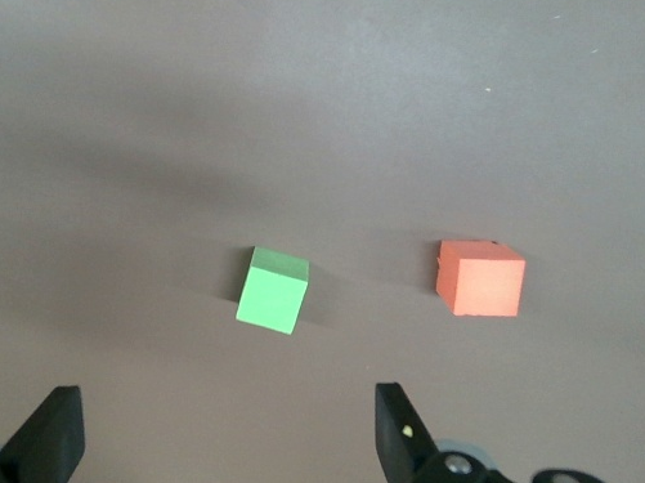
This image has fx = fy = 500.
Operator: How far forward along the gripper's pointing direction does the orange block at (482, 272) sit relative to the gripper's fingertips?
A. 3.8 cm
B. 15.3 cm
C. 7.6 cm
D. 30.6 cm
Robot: D. 30.6 cm
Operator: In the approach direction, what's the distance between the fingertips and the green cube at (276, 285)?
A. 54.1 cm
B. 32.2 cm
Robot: B. 32.2 cm
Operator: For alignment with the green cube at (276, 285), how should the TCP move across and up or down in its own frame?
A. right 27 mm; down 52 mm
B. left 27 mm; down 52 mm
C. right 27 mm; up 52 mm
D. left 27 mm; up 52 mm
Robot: A. right 27 mm; down 52 mm
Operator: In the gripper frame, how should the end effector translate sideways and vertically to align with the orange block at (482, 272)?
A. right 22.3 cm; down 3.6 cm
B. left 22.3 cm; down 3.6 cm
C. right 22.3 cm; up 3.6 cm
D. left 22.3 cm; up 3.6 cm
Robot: A. right 22.3 cm; down 3.6 cm
